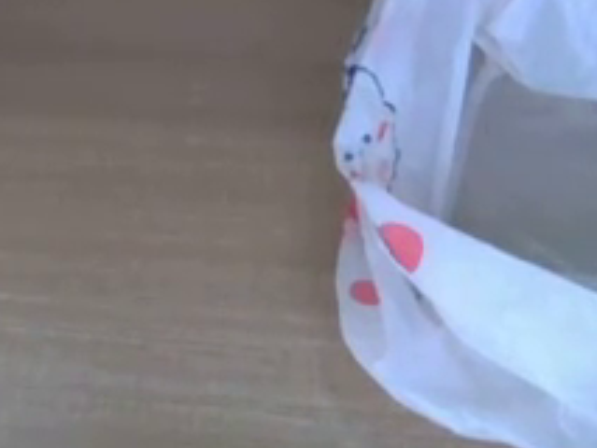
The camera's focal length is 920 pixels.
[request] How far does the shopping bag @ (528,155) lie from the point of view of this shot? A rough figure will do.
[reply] 22in
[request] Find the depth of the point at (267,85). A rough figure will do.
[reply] 23in
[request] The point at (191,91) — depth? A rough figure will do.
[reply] 23in
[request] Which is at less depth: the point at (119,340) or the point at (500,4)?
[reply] the point at (119,340)
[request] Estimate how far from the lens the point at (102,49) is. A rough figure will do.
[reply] 23in
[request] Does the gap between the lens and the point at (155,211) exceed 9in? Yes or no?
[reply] yes
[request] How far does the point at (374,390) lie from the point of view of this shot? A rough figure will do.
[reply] 18in
